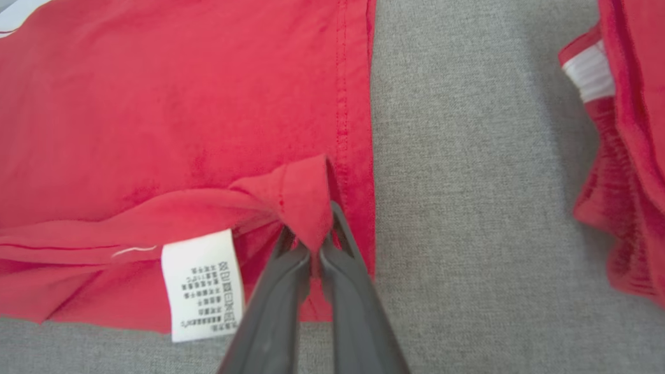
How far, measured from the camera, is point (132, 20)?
20.6cm

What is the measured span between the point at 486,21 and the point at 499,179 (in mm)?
86

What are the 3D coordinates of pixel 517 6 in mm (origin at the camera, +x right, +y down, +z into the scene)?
(96, -93, 157)

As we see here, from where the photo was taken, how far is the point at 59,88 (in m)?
0.195

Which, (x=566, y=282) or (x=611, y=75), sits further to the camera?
(x=566, y=282)

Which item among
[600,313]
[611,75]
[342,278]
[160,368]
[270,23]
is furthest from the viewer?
[270,23]

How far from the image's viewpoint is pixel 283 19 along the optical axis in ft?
0.588

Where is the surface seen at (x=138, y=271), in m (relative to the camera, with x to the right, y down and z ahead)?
(-0.091, 0.040, 0.145)

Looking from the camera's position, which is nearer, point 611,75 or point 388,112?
point 611,75

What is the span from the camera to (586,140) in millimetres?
131

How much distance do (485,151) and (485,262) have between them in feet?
0.156

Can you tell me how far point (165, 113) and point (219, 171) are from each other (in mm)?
53

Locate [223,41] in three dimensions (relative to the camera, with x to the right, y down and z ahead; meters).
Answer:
(-0.066, -0.088, 0.184)

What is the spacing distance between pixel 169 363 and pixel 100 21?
0.759ft

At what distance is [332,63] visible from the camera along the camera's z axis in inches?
6.38

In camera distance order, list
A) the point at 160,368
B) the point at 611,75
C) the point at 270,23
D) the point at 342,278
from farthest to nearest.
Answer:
the point at 270,23, the point at 160,368, the point at 611,75, the point at 342,278

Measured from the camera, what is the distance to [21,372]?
15.9 cm

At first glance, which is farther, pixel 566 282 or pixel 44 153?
pixel 44 153

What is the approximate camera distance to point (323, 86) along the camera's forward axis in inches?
6.26

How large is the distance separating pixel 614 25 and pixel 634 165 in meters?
0.045

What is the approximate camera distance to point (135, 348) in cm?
14.8

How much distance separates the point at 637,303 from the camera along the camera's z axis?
114 mm

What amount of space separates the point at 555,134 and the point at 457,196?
0.167ft
